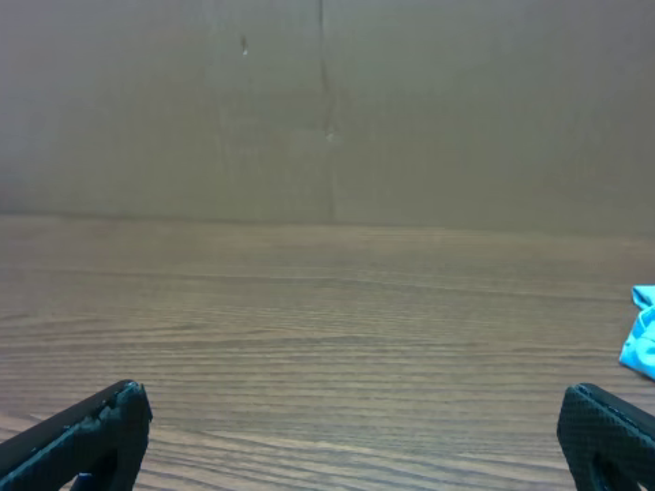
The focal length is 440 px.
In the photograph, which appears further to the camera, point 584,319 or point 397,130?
point 397,130

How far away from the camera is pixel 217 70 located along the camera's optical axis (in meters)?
0.582

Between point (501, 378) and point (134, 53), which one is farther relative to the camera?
point (134, 53)

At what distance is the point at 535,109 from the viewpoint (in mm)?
526

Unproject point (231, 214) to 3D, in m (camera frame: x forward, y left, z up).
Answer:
(0.674, 0.143, 0.046)

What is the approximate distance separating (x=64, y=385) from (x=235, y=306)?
0.531 ft

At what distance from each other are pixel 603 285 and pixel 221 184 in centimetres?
51.1

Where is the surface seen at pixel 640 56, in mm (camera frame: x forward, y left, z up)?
(478, -357, 216)

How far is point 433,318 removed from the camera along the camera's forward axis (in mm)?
430

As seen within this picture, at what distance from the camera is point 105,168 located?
68.1 centimetres

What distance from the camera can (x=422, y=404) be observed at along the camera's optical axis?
1.093 ft

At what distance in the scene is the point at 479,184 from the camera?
0.581 m

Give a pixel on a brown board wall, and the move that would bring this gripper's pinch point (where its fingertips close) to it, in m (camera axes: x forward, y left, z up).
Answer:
(330,109), offset (0.483, 0.000, 0.212)

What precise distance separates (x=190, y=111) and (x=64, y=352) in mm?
348

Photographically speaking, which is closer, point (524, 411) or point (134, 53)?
point (524, 411)

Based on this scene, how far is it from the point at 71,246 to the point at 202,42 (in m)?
0.329

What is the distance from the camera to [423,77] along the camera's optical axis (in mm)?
537

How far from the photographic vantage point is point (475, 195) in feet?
1.930
